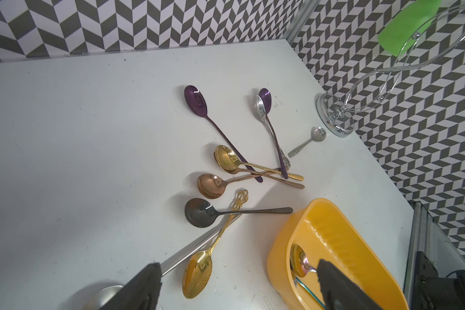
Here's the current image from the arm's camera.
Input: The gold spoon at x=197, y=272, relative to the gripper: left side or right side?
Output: left
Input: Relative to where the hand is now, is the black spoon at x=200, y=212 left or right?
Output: left
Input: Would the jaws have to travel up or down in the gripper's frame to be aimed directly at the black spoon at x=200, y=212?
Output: down
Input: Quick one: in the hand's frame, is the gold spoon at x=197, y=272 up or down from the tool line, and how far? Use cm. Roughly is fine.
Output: 12 down
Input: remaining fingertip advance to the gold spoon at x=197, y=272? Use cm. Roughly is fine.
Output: 8
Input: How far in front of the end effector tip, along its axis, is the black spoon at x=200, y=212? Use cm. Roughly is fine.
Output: 13
